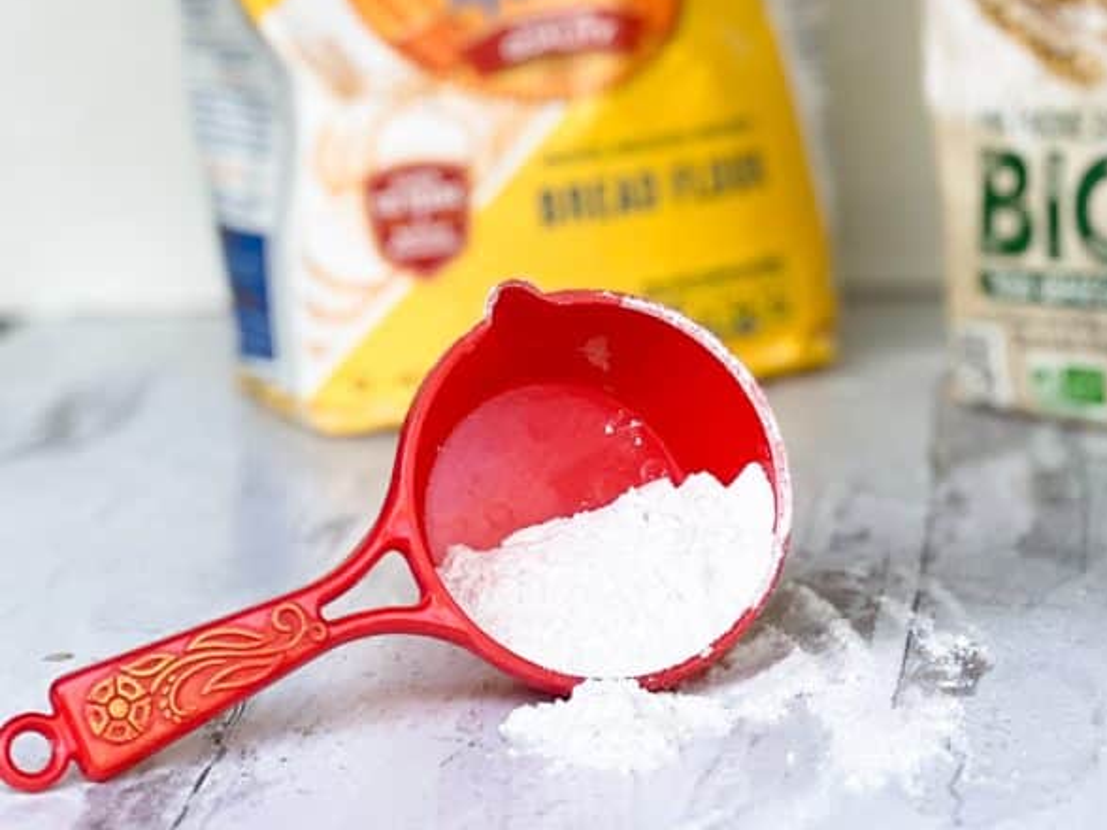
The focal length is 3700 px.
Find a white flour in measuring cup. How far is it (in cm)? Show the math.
Location: (627, 576)
Opposite edges: (472, 617), (774, 538)
Apparent span = √((774 - 472)² + (617 - 538)²) = 312 px
Physical span ≈ 7.5 cm
Distance = focal length × physical span / apparent span = 3700 × 7.5 / 312 = 88.9 cm
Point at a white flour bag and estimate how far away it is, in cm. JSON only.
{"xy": [1072, 55], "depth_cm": 103.5}
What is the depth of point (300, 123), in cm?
106.2
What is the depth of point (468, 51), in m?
1.072
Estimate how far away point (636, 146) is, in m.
1.091
